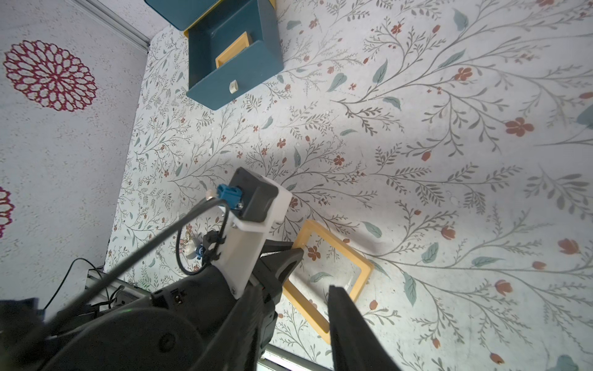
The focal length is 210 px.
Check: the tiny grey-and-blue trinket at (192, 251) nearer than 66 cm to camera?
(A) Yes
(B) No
A
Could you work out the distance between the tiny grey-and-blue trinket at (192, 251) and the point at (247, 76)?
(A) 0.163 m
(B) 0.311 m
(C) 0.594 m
B
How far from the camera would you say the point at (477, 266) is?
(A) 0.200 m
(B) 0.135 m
A
